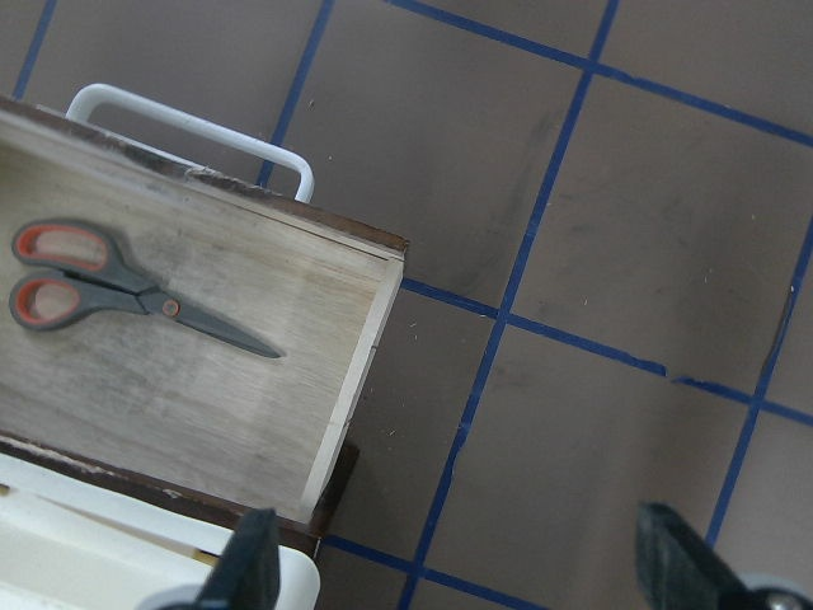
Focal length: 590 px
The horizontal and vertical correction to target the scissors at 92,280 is 9.2 in left and 2.0 in up.
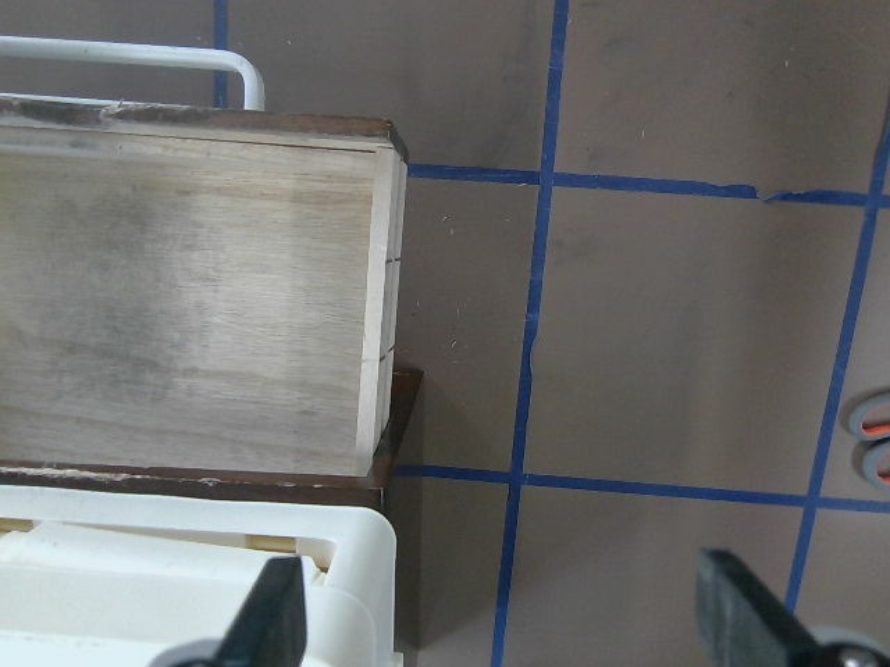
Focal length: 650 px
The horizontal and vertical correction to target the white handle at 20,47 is 9.3 in left and 7.4 in up.
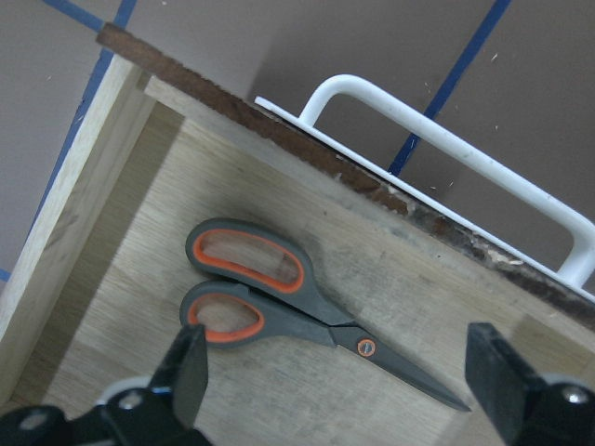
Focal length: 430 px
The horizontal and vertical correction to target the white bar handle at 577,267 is 5.0 in right and 0.1 in up.
